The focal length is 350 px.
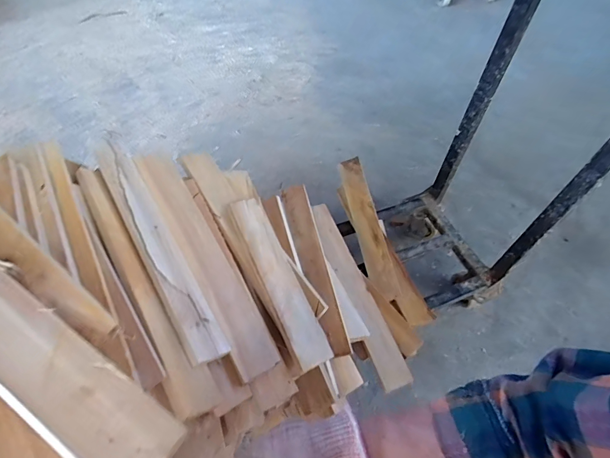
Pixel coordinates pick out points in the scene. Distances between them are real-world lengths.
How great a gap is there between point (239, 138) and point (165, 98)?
53.8 centimetres

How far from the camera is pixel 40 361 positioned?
0.332 m

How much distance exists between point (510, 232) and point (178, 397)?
1.417 meters

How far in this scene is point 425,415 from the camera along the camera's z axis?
356 millimetres

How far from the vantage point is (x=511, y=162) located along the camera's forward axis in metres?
1.611

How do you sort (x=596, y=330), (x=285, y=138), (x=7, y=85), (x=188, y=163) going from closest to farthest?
(x=188, y=163) → (x=596, y=330) → (x=285, y=138) → (x=7, y=85)

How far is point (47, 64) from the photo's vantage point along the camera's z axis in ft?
6.648

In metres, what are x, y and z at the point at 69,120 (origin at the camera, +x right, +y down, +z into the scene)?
(-1.166, -0.535, 1.703)

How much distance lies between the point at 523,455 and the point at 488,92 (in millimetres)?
859

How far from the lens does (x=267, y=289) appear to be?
0.673 metres

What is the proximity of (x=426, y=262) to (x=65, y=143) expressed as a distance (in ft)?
5.553

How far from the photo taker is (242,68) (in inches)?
82.55

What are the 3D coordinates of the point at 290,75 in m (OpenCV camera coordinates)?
(-0.086, -0.899, 2.079)

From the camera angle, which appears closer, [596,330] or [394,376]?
[394,376]

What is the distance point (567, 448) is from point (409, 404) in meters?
0.800

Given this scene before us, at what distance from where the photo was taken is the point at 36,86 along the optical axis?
1877 millimetres

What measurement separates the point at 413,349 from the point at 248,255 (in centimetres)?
48.8

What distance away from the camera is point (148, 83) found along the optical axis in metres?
1.931

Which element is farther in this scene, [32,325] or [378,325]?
[378,325]

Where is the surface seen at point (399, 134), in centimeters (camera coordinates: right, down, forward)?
(46.2, -46.7, 176.7)

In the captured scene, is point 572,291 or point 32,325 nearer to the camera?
point 32,325

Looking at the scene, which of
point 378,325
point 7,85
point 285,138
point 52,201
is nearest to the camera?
point 52,201

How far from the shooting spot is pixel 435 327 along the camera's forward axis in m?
1.171
